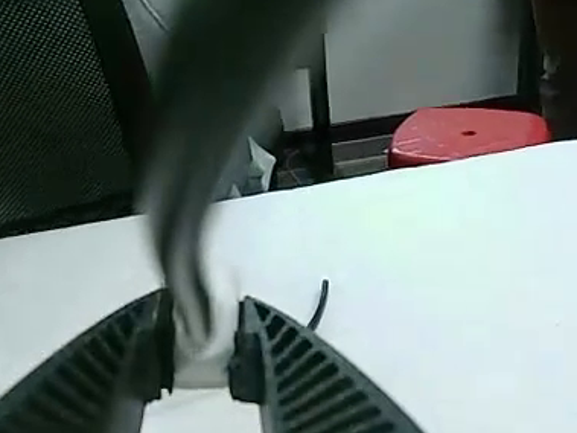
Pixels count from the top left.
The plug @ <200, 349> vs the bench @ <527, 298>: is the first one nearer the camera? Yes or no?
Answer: yes
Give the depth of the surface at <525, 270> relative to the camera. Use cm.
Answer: 37.6 centimetres, roughly.
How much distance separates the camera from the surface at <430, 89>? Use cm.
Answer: Somewhere near 179.5 centimetres.
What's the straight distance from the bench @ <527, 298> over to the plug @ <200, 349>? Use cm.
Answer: Just about 26.6 centimetres.
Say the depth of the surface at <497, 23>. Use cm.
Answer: It's about 173.9 centimetres away.
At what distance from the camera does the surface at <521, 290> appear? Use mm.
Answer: I'd say 362 millimetres.
